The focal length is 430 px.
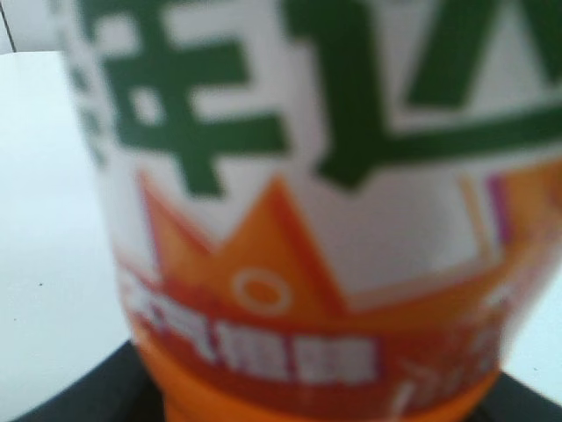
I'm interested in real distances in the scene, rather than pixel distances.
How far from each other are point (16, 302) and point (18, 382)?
0.139ft

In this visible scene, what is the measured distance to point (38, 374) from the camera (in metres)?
0.158

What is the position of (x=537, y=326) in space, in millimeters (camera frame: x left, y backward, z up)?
(-102, -174, -52)

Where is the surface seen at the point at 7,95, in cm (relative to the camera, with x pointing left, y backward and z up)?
(23.9, -38.1, 8.8)

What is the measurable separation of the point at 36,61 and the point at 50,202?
28.9 cm

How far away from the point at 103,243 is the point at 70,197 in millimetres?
53

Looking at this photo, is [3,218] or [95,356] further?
[3,218]

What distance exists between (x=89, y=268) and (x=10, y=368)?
54 mm

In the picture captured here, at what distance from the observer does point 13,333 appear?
173 mm

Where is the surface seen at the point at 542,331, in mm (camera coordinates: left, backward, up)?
(-103, -172, -53)

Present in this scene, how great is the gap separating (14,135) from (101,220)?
0.456 ft

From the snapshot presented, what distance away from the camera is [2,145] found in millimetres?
304

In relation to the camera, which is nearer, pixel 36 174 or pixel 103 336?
pixel 103 336

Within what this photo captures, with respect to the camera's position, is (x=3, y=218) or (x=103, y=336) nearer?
(x=103, y=336)

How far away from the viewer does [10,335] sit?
0.564ft

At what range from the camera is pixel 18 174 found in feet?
0.894

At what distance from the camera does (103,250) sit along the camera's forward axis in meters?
0.214

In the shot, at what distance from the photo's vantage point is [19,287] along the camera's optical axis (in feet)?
0.632

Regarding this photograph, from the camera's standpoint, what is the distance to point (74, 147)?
30.2cm

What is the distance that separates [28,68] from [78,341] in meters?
0.378

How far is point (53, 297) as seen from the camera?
0.618 feet
